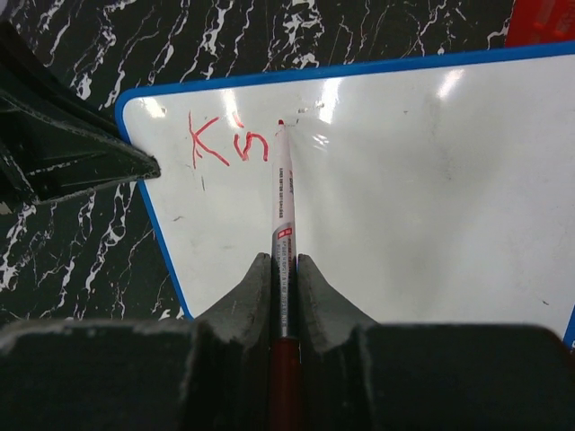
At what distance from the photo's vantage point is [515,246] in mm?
224

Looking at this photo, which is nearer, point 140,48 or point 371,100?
point 371,100

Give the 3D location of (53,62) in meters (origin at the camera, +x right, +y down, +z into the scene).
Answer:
(-0.336, -0.222, 0.492)

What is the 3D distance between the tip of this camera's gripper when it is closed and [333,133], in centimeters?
10.2

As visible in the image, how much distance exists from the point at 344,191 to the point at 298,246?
54mm

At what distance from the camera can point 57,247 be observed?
417mm

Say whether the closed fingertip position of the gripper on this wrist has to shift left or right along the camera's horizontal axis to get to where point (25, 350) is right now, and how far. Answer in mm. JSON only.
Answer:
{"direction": "left", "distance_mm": 23}

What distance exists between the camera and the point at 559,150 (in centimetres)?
19.2

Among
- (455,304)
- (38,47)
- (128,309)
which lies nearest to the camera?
(455,304)

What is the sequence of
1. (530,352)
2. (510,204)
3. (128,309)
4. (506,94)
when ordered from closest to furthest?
(530,352)
(506,94)
(510,204)
(128,309)

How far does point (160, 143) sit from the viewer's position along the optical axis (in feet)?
0.809

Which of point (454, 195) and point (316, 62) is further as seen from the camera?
point (316, 62)

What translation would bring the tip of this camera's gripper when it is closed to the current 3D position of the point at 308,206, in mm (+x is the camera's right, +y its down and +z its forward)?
(14, -28, 93)

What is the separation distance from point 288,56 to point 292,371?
0.368 meters

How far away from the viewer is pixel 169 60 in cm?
43.4

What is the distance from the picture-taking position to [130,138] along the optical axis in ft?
0.810

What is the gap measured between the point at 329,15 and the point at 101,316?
1.358ft

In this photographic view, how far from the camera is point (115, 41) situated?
46.8cm

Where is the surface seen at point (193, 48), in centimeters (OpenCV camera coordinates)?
(-11.9, -20.9, 42.8)

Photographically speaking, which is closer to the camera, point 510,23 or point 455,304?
point 455,304

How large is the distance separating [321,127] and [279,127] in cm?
2.8

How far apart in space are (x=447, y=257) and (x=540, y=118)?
98 millimetres

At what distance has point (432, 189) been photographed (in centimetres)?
21.8

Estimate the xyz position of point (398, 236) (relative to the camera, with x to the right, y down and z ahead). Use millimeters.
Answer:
(72, 12, 237)

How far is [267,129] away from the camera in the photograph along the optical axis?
22.4 cm

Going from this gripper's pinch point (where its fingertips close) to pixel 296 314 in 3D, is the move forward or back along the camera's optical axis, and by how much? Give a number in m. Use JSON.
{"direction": "back", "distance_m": 0.036}

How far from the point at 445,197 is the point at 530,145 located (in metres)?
0.053
